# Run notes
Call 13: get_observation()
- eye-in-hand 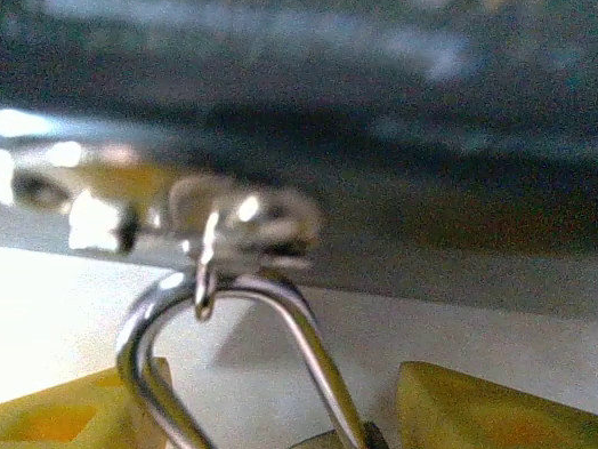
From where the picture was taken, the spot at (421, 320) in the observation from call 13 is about 4.0 inches away.
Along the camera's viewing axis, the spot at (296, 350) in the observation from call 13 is 4.0 inches out.
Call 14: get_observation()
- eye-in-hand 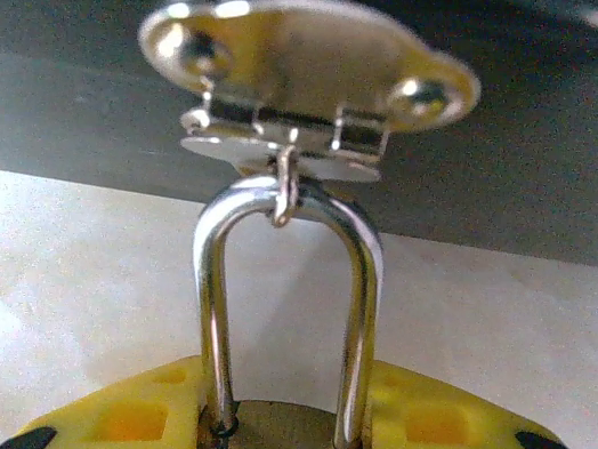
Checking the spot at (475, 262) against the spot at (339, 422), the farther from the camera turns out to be the spot at (475, 262).
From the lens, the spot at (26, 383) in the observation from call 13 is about 3.9 inches away.
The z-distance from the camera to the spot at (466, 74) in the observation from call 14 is 1.6 inches.
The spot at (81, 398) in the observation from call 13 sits 2.9 inches from the camera.
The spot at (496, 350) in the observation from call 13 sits 4.0 inches from the camera.
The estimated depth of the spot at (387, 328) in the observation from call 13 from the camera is 4.0 inches.
